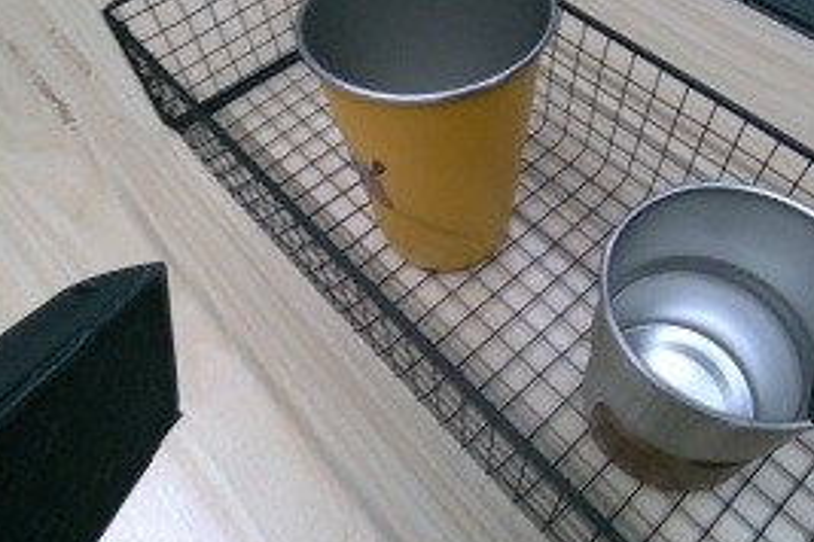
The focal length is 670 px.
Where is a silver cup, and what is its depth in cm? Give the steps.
Position in the image: (711, 324)
Edge pixels: (654, 487), (763, 189)
Size in pixels = √((763 - 654)² + (487 - 189)²) = 317 px
Physical size ≈ 10.8 cm
Depth = focal length × physical size / size in pixels = 670 × 10.8 / 317 = 22.8 cm
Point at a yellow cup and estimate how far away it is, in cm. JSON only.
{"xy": [437, 102], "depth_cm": 19.1}
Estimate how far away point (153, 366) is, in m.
0.083
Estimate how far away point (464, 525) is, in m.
0.235
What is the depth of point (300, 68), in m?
0.374
